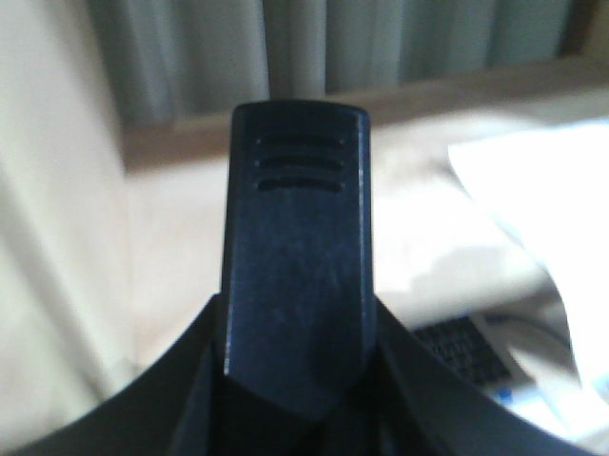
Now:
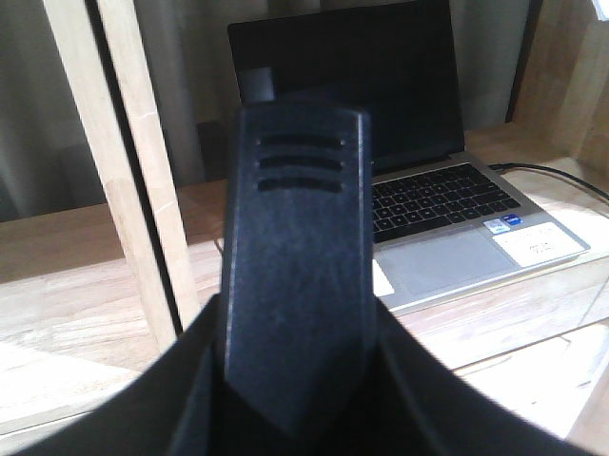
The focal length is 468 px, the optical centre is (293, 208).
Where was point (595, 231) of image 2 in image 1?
[578, 396]
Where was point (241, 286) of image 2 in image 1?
moved
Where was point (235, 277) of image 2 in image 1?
moved
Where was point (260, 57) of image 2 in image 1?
hidden
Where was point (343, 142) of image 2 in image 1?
moved
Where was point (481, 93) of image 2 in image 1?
hidden
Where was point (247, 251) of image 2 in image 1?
moved
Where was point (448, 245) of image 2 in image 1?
hidden
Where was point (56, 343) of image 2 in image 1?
out of view
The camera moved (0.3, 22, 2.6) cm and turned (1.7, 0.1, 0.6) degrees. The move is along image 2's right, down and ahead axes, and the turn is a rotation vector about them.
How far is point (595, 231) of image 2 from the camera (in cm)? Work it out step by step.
Match in image 1: (578, 396)
Lens distortion: small
Without the rotation = (578, 396) rotated by (-1.7, -0.1, -0.6) degrees = (582, 409)
Parallax in y = 409 - 231 = 178 px
Pixels from centre = 409 - 208 = 201 px
Depth = (focal length * move down - pixels from centre * move ahead) / parallax = (468 * 22 - 201 * 2.6) / 178 = (10296 - 522.6) / 178 = 9773.4 / 178 = 54.9 cm
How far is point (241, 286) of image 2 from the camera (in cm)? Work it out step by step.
Match in image 1: it moved, so can't triangulate
Depth by eye: about 8.7 cm
